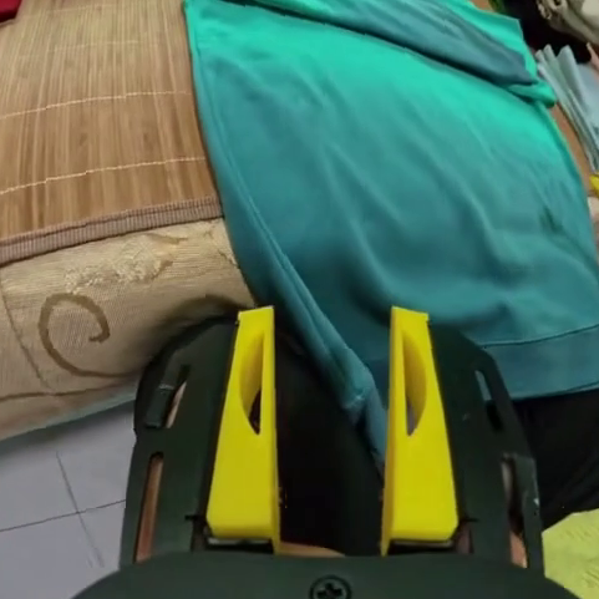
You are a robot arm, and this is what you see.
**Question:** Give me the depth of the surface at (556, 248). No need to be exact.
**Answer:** Roughly 36 centimetres.

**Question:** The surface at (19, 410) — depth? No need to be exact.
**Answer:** Close to 22 centimetres.

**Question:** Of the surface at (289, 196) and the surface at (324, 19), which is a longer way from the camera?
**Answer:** I think the surface at (324, 19).

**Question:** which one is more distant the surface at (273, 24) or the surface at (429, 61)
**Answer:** The surface at (429, 61), by depth.

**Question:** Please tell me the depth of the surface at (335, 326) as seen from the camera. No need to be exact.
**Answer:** About 27 centimetres.

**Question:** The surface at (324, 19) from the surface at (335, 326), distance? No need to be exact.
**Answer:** Best guess: 34 centimetres.

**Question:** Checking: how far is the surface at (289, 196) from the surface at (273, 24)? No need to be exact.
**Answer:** approx 21 centimetres

